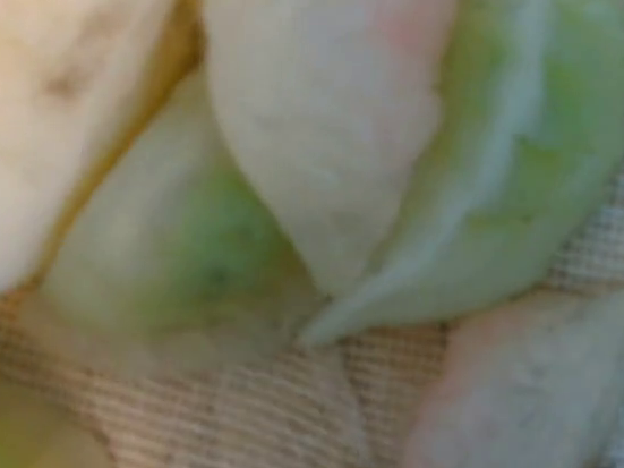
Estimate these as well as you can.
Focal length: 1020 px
Q: How far is the point at (236, 377) from where the picture was taken?
[a] 5.9 centimeters
[b] 10.9 centimeters
[c] 1.7 centimeters
[d] 3.2 centimeters
A: b
Q: Give the 3D distance separating the point at (157, 217) and the pale dumpling at (521, 413).
[a] 2.3 centimeters
[b] 4.0 centimeters
[c] 1.3 centimeters
A: b
Q: Looking at this photo, what's the depth of the point at (487, 78)?
[a] 8.9 centimeters
[b] 4.3 centimeters
A: a
Q: Can you measure the point at (236, 377) to the point at (33, 164)?
[a] 29.8 centimeters
[b] 6.5 centimeters
[c] 3.0 centimeters
[d] 13.9 centimeters
A: c
